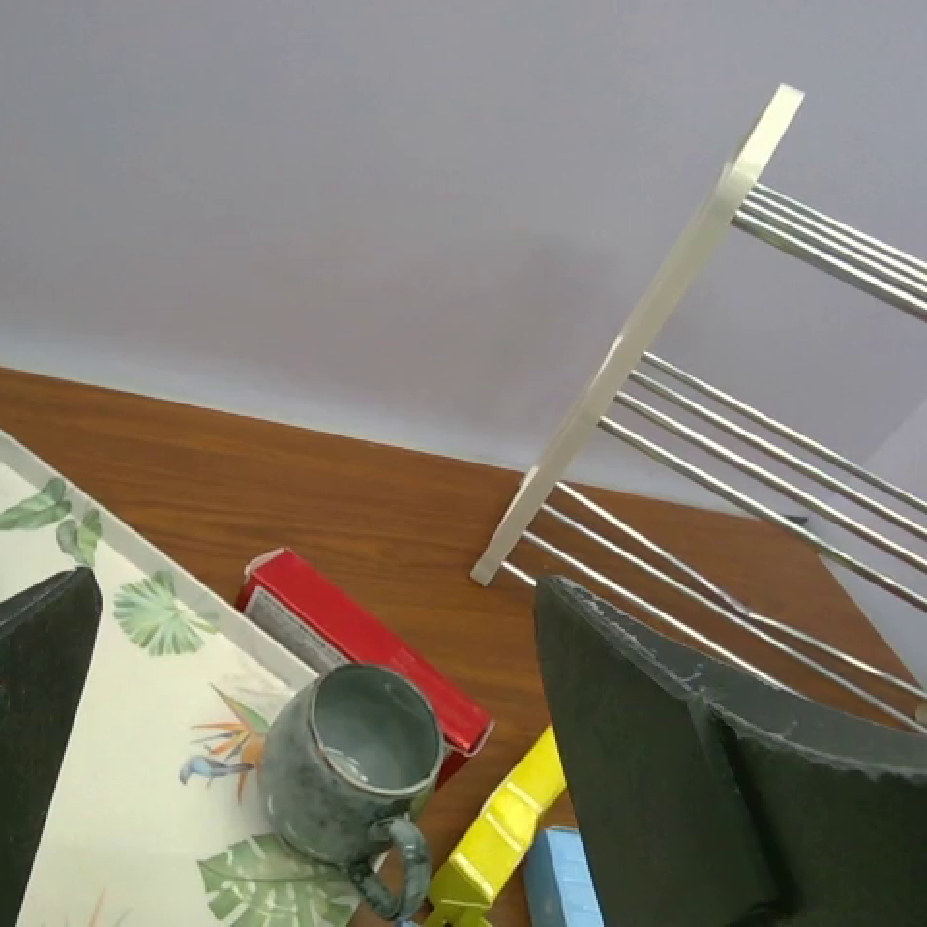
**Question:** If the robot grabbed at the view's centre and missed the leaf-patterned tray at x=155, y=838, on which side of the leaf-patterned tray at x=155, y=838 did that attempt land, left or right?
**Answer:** Right.

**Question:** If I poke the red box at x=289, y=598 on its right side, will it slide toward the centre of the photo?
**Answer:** No.

